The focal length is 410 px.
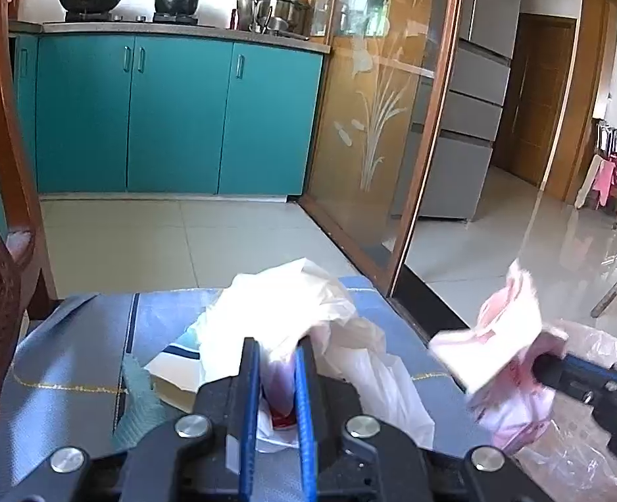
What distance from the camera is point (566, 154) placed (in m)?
3.695

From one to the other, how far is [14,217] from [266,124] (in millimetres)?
1567

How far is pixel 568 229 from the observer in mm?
2765

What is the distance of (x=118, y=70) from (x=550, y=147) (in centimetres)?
432.9

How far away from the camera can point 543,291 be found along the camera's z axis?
1.688 m

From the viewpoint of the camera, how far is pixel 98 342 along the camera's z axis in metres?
0.351

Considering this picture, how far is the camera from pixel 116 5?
5.148ft

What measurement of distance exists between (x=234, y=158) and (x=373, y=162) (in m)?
0.677

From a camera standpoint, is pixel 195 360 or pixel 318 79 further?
pixel 318 79

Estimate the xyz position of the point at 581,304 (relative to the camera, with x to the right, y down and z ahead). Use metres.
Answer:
(1.345, 0.256, 1.641)

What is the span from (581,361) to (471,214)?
2.327m

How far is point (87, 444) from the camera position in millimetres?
248

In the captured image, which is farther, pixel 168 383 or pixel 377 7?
pixel 377 7

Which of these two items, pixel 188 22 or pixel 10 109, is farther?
pixel 188 22

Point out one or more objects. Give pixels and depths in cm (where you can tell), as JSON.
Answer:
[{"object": "white plastic bag", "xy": [323, 313], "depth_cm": 13.2}, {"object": "pink plastic bag", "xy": [501, 346], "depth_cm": 14.9}, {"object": "lined basket", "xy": [587, 458]}]

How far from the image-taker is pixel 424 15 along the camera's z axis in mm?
1112

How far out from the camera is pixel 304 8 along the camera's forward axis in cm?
192.0

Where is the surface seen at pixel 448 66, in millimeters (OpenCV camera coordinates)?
(413, -526, 1038)
